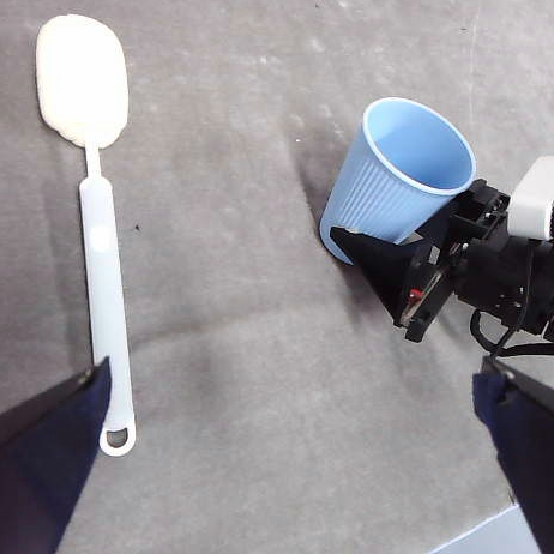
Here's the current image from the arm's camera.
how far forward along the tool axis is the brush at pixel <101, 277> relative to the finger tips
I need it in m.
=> 0.178
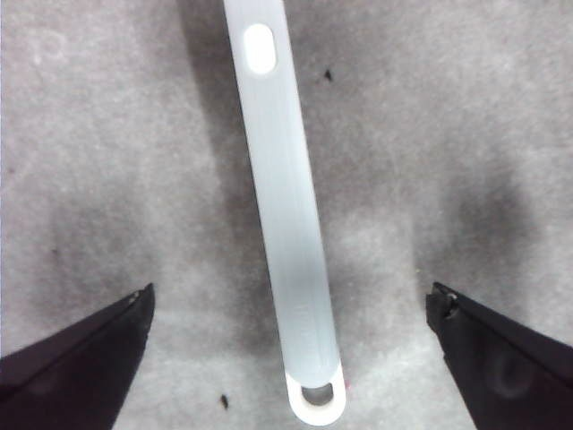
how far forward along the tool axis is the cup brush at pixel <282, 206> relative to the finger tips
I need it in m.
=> 0.007
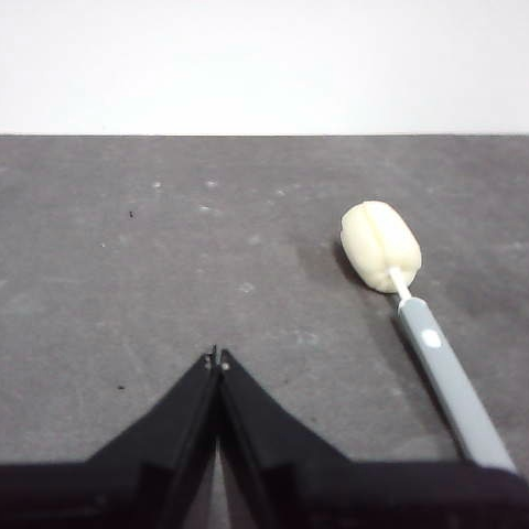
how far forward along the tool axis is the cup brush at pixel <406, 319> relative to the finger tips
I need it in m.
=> 0.190
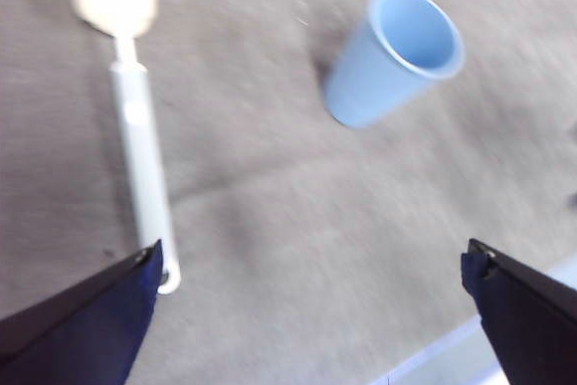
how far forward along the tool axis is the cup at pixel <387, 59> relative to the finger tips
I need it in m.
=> 0.227
